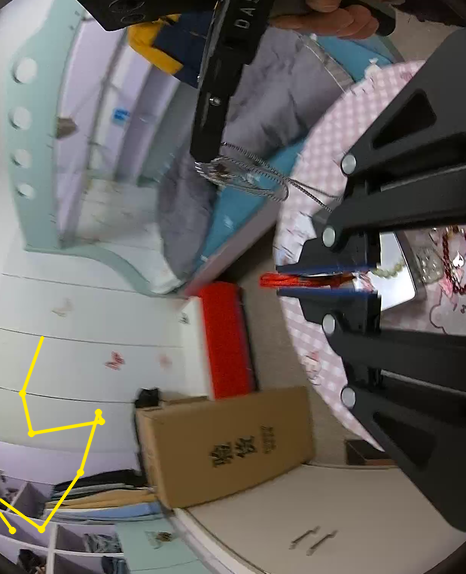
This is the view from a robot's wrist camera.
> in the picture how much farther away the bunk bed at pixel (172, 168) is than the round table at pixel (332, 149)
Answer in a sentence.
Taking the round table at pixel (332, 149) as the reference, the bunk bed at pixel (172, 168) is farther away by 3.8 feet.
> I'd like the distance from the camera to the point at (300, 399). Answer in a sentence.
The camera sees the point at (300, 399) at a depth of 3.6 feet.
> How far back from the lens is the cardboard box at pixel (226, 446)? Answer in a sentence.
From the lens, the cardboard box at pixel (226, 446) is about 2.6 feet away.
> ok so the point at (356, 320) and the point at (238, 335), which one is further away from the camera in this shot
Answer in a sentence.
Looking at the point at (356, 320) and the point at (238, 335), the one further back is the point at (238, 335).
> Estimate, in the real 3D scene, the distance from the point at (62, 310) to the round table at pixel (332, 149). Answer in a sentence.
The round table at pixel (332, 149) lies at a distance from the point at (62, 310) of about 5.4 feet.
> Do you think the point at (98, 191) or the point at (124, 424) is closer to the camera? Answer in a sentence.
In the comparison between the point at (98, 191) and the point at (124, 424), the closer to the camera is the point at (124, 424).
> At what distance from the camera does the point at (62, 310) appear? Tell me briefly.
The depth at the point at (62, 310) is 4.1 feet.
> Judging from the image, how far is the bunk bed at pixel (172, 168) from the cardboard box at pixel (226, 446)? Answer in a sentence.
A string stretched from the bunk bed at pixel (172, 168) to the cardboard box at pixel (226, 446) would measure 5.5 feet.
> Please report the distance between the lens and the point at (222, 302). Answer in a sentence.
The point at (222, 302) has a depth from the camera of 5.0 feet.
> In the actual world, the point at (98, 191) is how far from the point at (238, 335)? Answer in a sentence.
Going straight from the point at (98, 191) to the point at (238, 335) covers 5.6 feet.
